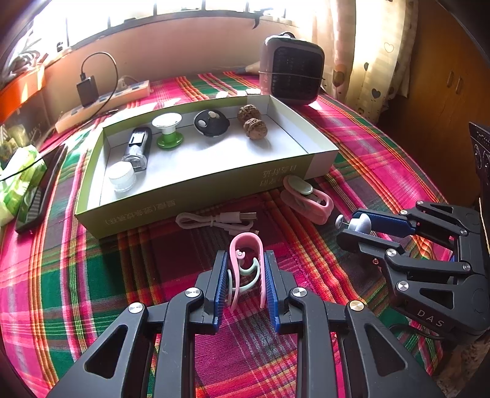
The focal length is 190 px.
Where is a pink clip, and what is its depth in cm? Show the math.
Position in the image: (318, 213)
Edges: (284, 187), (330, 214)
Size in the image = √((330 − 284)² + (214 − 187)²) = 53 px
Physical size ≈ 4.3 cm
Distance = focal length × physical size ÷ size in the image = 190 × 4.3 ÷ 53 = 15.4 cm
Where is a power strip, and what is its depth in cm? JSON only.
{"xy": [135, 91], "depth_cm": 29.6}
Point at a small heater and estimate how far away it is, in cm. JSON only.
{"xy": [291, 62], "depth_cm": 23.7}
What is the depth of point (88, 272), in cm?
10.8
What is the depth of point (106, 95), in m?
0.292
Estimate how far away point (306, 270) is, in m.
0.129
